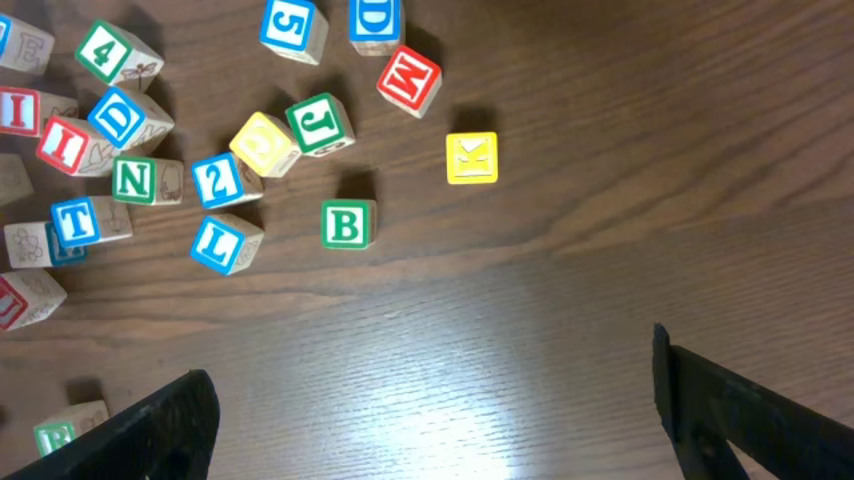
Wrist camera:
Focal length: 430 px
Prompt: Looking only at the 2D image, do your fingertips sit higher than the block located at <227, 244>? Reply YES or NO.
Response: NO.

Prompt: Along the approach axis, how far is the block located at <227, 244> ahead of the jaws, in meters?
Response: ~0.181m.

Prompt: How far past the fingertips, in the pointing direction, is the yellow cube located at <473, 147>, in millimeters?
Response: ~189mm.

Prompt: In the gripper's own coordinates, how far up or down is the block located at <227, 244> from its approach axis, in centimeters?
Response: Down 4.9cm.

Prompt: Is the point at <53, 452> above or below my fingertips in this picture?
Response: Below.

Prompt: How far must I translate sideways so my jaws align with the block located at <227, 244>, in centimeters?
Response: Left 12.8cm.

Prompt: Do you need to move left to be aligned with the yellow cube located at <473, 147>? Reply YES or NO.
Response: NO.

